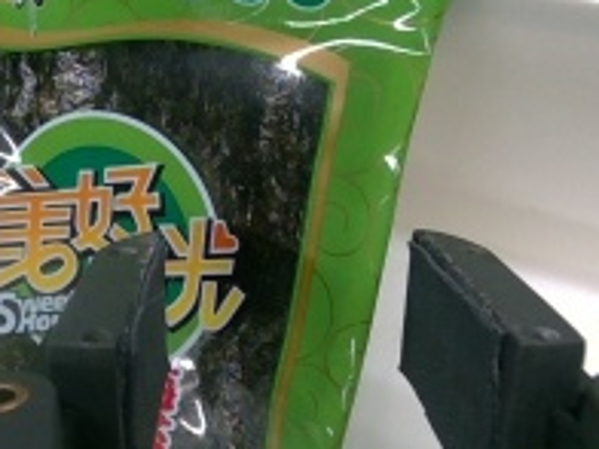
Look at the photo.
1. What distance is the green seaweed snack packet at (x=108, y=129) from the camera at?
11.9 cm
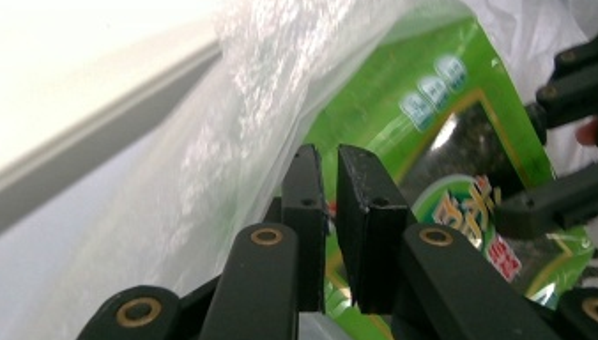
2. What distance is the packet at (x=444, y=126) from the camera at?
15.1 cm
